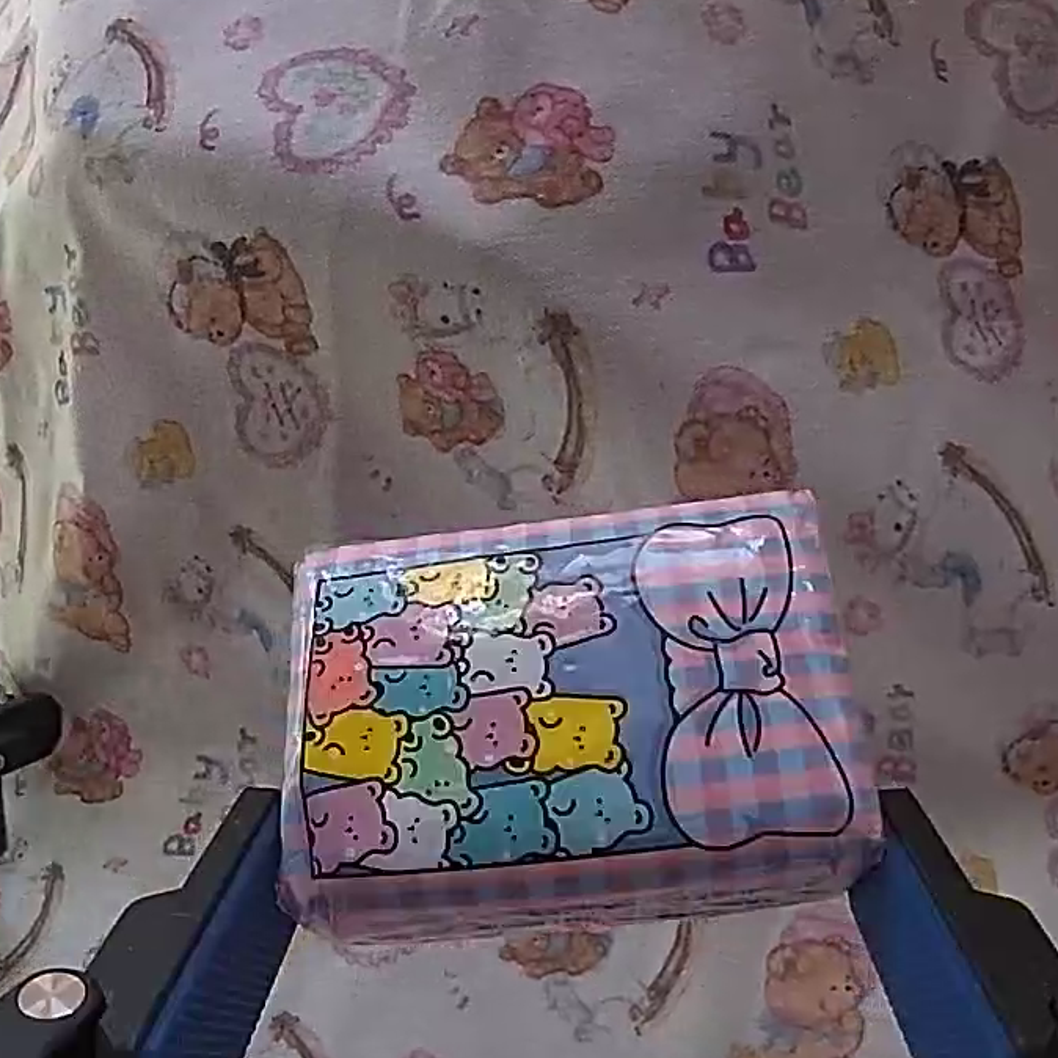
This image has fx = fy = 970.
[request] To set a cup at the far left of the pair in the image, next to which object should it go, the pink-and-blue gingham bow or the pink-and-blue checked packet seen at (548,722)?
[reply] the pink-and-blue checked packet
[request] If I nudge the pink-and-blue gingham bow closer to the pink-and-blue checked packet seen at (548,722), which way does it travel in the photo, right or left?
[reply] left
